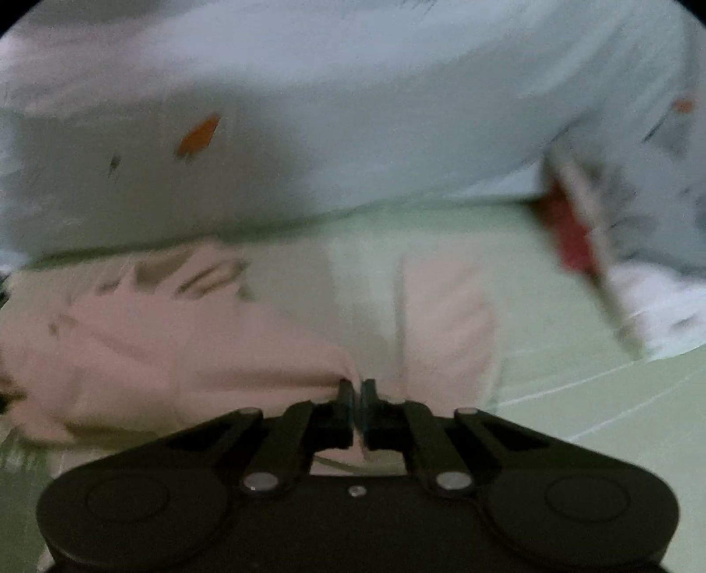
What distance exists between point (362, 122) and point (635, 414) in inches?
15.34

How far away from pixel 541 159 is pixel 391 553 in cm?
51.6

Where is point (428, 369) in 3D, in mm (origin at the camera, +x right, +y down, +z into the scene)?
(49, 46, 237)

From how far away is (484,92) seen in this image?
0.975ft

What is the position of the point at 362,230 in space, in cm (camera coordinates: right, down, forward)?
(0.1, -9.7, 41.2)

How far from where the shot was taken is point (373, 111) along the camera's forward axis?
0.302 m

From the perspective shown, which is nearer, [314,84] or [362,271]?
[314,84]

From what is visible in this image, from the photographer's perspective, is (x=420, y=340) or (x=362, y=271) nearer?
(x=420, y=340)

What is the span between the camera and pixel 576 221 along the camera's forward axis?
0.369 m

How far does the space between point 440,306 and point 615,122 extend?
381 mm

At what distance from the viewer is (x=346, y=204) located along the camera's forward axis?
40.8 centimetres

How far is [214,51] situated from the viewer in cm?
21.8

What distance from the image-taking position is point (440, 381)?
8.73 inches

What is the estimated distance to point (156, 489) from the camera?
0.152 feet

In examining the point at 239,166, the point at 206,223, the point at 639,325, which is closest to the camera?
the point at 639,325

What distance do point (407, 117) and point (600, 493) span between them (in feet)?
1.197

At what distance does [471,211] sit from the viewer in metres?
0.453

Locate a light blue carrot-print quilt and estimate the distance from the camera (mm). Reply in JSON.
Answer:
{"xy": [354, 111], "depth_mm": 299}
